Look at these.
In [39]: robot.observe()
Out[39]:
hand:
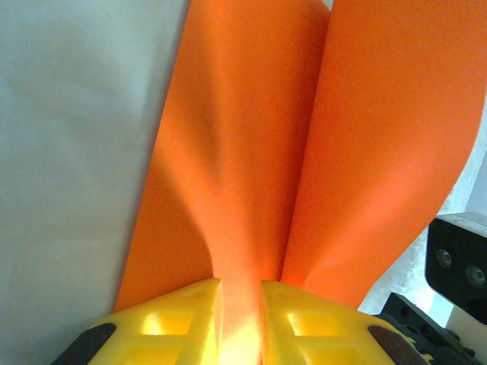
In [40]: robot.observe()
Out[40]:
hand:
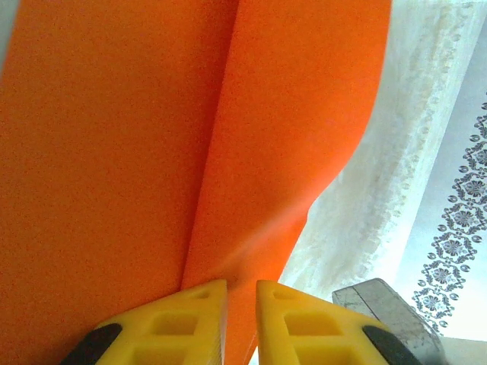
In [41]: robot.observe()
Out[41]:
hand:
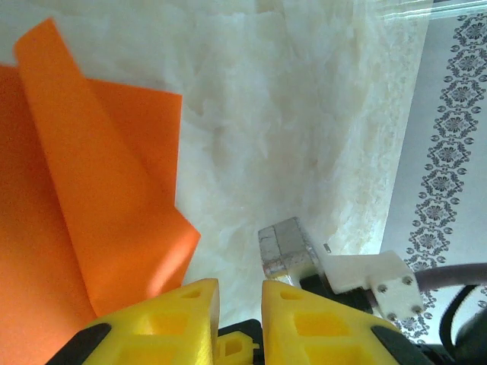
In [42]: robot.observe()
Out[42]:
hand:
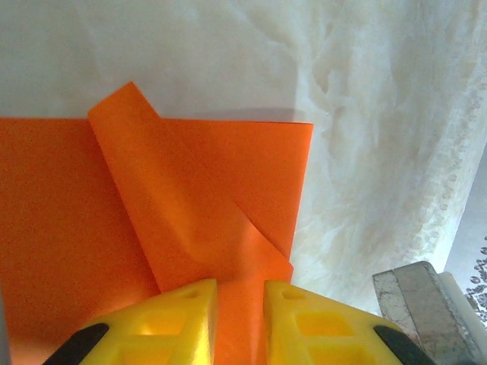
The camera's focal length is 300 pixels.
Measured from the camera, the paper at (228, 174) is 8.7 cm away.
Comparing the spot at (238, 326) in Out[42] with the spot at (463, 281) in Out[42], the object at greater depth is the spot at (463, 281) in Out[42].
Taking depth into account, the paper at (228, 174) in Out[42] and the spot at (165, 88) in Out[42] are 2.9 cm apart.
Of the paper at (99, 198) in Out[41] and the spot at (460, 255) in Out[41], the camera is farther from the spot at (460, 255) in Out[41].
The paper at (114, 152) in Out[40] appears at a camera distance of 5.8 cm.
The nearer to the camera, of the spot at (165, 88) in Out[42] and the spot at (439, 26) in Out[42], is the spot at (165, 88) in Out[42].
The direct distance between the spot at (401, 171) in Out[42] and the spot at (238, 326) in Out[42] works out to 17.4 cm.
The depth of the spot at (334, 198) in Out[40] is 16.3 cm.
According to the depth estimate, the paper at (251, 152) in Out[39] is 8.5 cm from the camera.
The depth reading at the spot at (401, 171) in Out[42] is 21.6 cm.
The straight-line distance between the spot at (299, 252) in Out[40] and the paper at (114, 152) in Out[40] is 11.0 cm.
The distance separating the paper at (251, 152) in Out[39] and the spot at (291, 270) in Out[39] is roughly 4.9 cm.
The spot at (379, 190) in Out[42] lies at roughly 19.6 cm from the camera.
